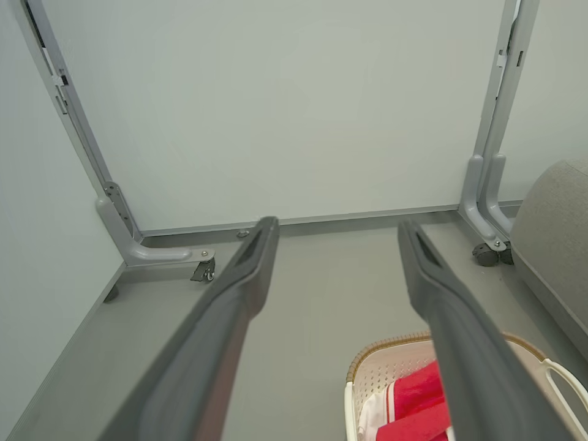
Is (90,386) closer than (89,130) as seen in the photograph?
Yes

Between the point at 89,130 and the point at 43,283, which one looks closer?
the point at 43,283

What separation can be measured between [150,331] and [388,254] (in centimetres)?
60.6

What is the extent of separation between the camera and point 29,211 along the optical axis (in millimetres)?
526

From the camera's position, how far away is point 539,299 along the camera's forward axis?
56.3 cm

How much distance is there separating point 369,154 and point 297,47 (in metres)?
0.304

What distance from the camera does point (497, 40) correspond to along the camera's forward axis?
611mm

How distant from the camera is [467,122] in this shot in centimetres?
71.5

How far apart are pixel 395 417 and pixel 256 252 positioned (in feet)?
1.603

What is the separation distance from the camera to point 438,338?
72mm

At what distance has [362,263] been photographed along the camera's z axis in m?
0.797

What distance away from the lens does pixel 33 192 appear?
0.535 meters

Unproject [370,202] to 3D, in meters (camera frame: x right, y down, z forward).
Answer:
(0.222, -0.053, 0.845)

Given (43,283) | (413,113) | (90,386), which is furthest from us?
(413,113)

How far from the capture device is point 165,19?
59.9 centimetres

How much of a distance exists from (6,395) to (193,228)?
50.1cm

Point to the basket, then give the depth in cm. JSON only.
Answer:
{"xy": [552, 367], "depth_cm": 36.6}

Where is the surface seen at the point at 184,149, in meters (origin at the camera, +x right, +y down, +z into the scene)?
(-0.263, -0.174, 0.753)
